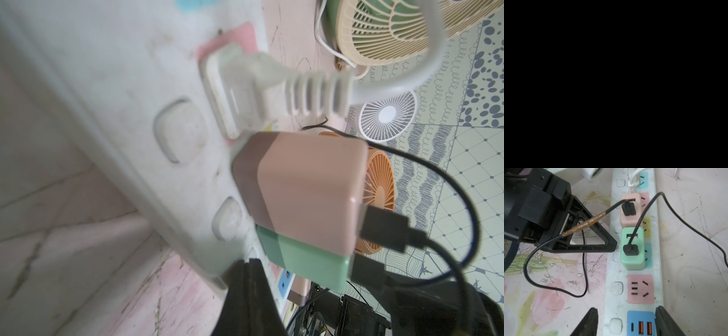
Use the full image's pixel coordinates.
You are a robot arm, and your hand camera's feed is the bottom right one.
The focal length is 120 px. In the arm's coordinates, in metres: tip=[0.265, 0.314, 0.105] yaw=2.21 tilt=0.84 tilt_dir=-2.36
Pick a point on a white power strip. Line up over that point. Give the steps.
White power strip: at (609, 270)
Spot straight below the gripper: (632, 307)
Gap right in the picture ≈ -0.032 m
Gap up in the picture ≈ 0.044 m
Picture right, in the arm's axes = (cos(yaw), sin(yaw)) = (cos(2.21), sin(2.21)) = (-0.597, 0.803)
Picture up, in the arm's axes = (-sin(yaw), cos(yaw)) = (-0.803, -0.597)
Move = gap right × picture right + gap up × picture up = -0.032 × (-0.597, 0.803) + 0.044 × (-0.803, -0.597) = (-0.016, -0.052) m
New position = tip + move = (0.265, 0.314) + (-0.016, -0.052) = (0.249, 0.262) m
Length of the move = √((-0.016)² + (-0.052)²) = 0.054 m
Already lined up (within 0.02 m)? 0.054 ≥ 0.02, so no
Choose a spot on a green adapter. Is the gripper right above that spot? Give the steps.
Green adapter: at (633, 262)
Spot straight below the gripper: (632, 307)
Gap right in the picture ≈ 0.006 m
Gap up in the picture ≈ 0.043 m
Picture right, in the arm's axes = (cos(yaw), sin(yaw)) = (cos(2.21), sin(2.21)) = (-0.597, 0.803)
Picture up, in the arm's axes = (-sin(yaw), cos(yaw)) = (-0.803, -0.597)
Move = gap right × picture right + gap up × picture up = 0.006 × (-0.597, 0.803) + 0.043 × (-0.803, -0.597) = (-0.038, -0.021) m
New position = tip + move = (0.265, 0.314) + (-0.038, -0.021) = (0.227, 0.293) m
Length of the move = √((-0.038)² + (-0.021)²) = 0.043 m
Lined up (within 0.02 m)? 0.043 ≥ 0.02, so no
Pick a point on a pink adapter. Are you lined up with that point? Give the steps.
Pink adapter: at (630, 221)
Spot straight below the gripper: (632, 307)
Gap right in the picture ≈ 0.004 m
Gap up in the picture ≈ 0.086 m
Picture right, in the arm's axes = (cos(yaw), sin(yaw)) = (cos(2.21), sin(2.21)) = (-0.597, 0.803)
Picture up, in the arm's axes = (-sin(yaw), cos(yaw)) = (-0.803, -0.597)
Move = gap right × picture right + gap up × picture up = 0.004 × (-0.597, 0.803) + 0.086 × (-0.803, -0.597) = (-0.071, -0.048) m
New position = tip + move = (0.265, 0.314) + (-0.071, -0.048) = (0.194, 0.266) m
Length of the move = √((-0.071)² + (-0.048)²) = 0.086 m
Lined up (within 0.02 m)? 0.086 ≥ 0.02, so no
